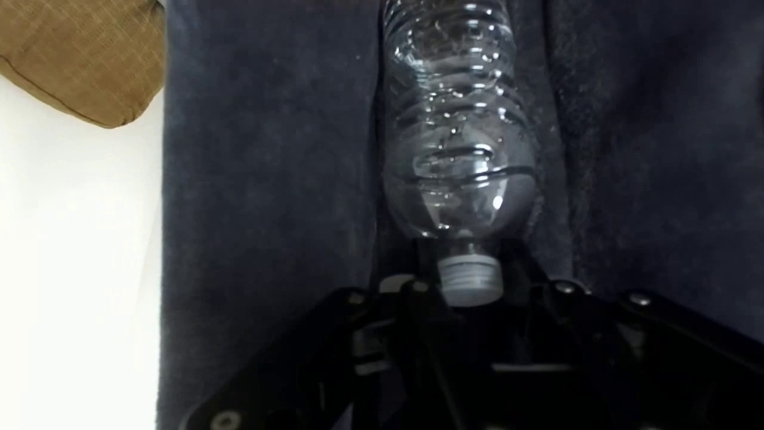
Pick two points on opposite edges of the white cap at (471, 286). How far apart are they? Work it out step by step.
Actual size ≈ 1.8 cm
Opposite edges: (468, 254), (474, 306)
Size in the image = √((474 − 468)² + (306 − 254)²) = 52 px
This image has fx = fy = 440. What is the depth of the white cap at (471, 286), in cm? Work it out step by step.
Distance = focal length × actual size / size in the image = 440 × 1.8 / 52 = 15.2 cm
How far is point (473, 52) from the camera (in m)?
0.171
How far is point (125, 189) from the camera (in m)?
1.320
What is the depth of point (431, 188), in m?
0.159
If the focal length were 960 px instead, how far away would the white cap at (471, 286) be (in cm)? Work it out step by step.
Distance = focal length × actual size / size in the image = 960 × 1.8 / 52 = 33.2 cm
